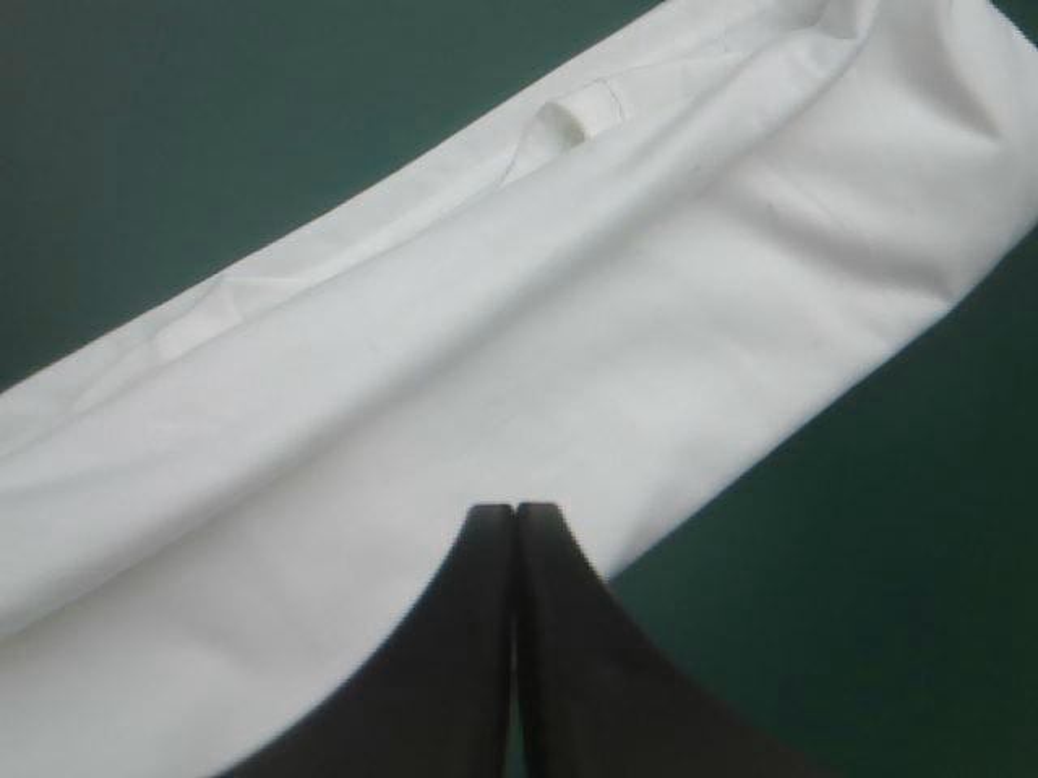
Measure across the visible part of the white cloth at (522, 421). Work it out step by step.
Physical size ≈ 15.4 cm
Opposite edges: (382, 183), (611, 571)
Apparent size = √((611 - 382)² + (571 - 183)²) = 451 px
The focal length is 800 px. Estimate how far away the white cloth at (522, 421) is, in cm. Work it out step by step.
Distance = focal length · physical size / apparent size = 800 · 15.4 / 451 = 27.3 cm
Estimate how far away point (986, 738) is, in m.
0.307
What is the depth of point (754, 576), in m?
0.291
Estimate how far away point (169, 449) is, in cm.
23.3
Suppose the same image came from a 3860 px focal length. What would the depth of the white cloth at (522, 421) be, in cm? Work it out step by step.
Distance = focal length · physical size / apparent size = 3860 · 15.4 / 451 = 131.8 cm
